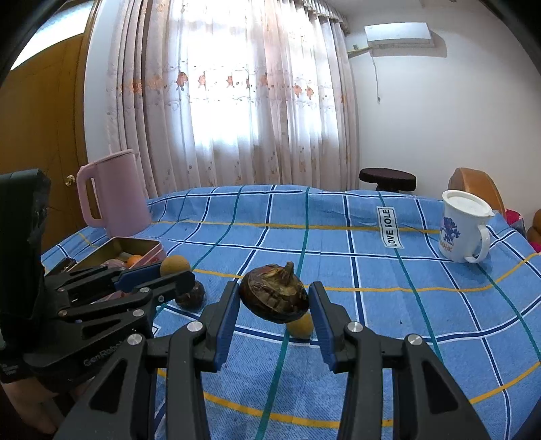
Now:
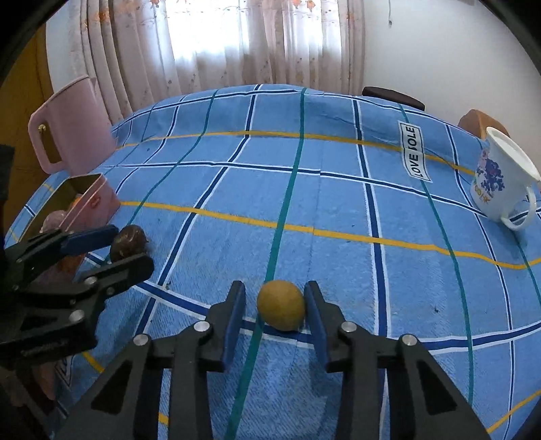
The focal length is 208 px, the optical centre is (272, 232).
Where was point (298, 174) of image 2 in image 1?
[305, 255]
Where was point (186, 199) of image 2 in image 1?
[229, 269]
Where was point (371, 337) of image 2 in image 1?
on the gripper
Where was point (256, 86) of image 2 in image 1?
[272, 187]
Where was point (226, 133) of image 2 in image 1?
[251, 224]
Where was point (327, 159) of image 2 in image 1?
[325, 243]
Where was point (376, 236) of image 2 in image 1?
[357, 287]
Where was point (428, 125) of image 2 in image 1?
[401, 204]
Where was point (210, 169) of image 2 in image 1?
[243, 250]
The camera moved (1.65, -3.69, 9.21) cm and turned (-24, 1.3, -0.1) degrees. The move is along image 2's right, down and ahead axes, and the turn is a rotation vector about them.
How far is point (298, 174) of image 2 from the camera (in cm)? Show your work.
Same point in image 1: (305, 255)
Lens distortion: small
Without the rotation = (305, 255) rotated by (24, -1.3, 0.1) degrees = (301, 166)
Disparity in y = 166 − 174 = -8 px, too small to triangulate
Depth ≈ 20.4 cm
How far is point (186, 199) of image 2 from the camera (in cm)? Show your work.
Same point in image 1: (229, 269)
Lens distortion: too large to triangulate
Depth ≈ 19.1 cm
